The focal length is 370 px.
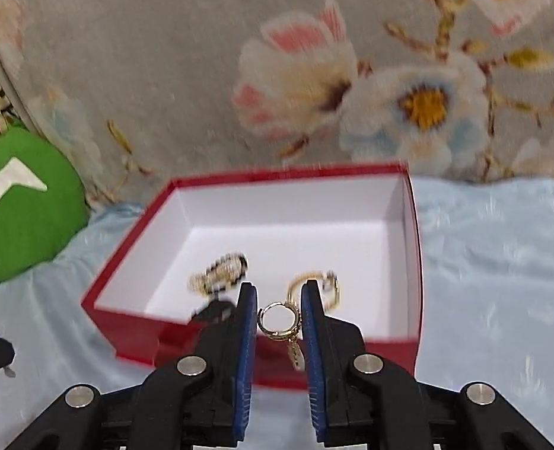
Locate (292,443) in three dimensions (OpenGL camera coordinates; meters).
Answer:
(0.012, -0.184, -0.272)

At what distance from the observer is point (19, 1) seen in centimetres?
40.8

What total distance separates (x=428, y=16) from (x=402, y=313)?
335 mm

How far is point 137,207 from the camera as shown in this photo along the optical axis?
26.19 inches

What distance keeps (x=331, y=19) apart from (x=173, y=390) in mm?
424

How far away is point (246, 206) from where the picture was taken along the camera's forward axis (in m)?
0.508

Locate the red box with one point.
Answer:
(265,345)

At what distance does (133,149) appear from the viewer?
1.885 ft

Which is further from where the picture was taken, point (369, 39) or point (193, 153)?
point (193, 153)

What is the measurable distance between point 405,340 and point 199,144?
42.8 centimetres

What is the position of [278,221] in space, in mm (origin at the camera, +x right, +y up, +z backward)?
(2, 5, -511)

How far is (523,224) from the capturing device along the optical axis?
1.292 ft

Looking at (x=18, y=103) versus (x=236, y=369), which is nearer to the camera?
(x=236, y=369)

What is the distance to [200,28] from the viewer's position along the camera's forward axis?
415 millimetres

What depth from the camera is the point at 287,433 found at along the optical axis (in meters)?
0.281

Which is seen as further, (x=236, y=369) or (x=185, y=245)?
(x=185, y=245)

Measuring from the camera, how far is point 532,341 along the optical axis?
296 mm
